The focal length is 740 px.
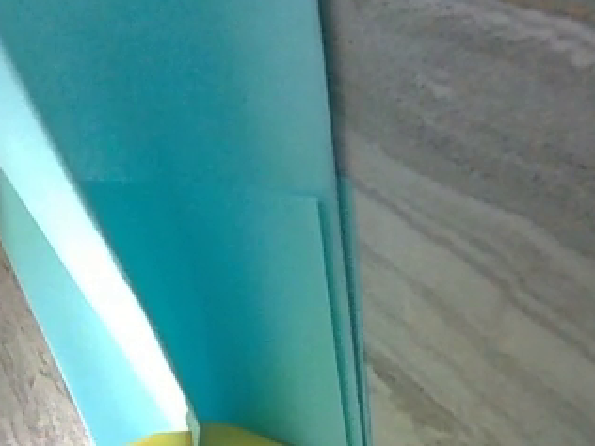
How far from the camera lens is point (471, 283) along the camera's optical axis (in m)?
0.069

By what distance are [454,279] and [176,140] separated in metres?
0.036

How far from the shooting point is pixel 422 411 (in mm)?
75

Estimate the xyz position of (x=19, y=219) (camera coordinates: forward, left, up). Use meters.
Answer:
(0.128, 0.050, 0.001)

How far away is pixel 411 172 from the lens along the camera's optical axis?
0.232ft

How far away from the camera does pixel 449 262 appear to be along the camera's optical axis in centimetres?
7.0

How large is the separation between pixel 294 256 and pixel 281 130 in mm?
14

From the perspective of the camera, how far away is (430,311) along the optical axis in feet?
0.238

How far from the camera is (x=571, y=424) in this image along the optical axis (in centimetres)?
6.5

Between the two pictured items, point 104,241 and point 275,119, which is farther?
point 104,241

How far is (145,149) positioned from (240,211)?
0.016m

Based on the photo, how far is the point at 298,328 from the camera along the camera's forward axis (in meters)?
0.082

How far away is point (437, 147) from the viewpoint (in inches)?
2.69

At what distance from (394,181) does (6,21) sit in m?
0.055

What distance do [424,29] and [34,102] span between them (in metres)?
0.054

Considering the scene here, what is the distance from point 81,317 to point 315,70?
0.066 m

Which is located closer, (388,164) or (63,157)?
(388,164)

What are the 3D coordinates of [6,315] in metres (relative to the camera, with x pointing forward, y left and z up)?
(0.141, 0.058, -0.019)

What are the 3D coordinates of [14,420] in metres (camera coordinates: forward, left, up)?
(0.148, 0.059, -0.041)

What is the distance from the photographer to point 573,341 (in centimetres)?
6.4

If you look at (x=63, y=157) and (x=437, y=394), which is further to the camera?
(x=63, y=157)
